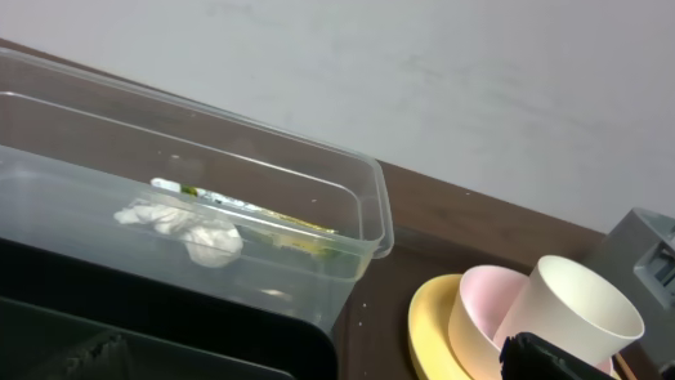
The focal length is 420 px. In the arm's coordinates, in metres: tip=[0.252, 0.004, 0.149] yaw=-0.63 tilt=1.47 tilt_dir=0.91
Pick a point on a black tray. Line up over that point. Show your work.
Black tray: at (8, 303)
Where the gripper would land: below the image
Offset right in the image ≈ -0.150 m
Offset up in the image ≈ 0.124 m
Image right, in the arm's axes = (cos(yaw), sin(yaw)) = (cos(-0.63), sin(-0.63)) = (0.808, -0.589)
Image up, in the arm's axes = (-sin(yaw), cos(yaw)) = (0.589, 0.808)
Move = offset right · image right + offset up · image up = -0.150 · (0.808, -0.589) + 0.124 · (0.589, 0.808) = (-0.048, 0.189) m
Target = tip + move = (0.252, 0.004) + (-0.048, 0.189) = (0.204, 0.193) m
Length of the move = √((-0.048)² + 0.189²) = 0.195 m
Lined up to begin with (within 0.02 m)? 0.195 ≥ 0.02, so no
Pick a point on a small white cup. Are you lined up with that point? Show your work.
Small white cup: at (589, 303)
Where the gripper would land: below the image
Offset right in the image ≈ 0.243 m
Offset up in the image ≈ 0.165 m
Image right, in the arm's axes = (cos(yaw), sin(yaw)) = (cos(-0.63), sin(-0.63)) = (0.808, -0.589)
Image up, in the arm's axes = (-sin(yaw), cos(yaw)) = (0.589, 0.808)
Move = offset right · image right + offset up · image up = 0.243 · (0.808, -0.589) + 0.165 · (0.589, 0.808) = (0.294, -0.010) m
Target = tip + move = (0.252, 0.004) + (0.294, -0.010) = (0.546, -0.006) m
Length of the move = √(0.294² + (-0.010)²) = 0.294 m
Lined up (within 0.02 m)? 0.294 ≥ 0.02, so no
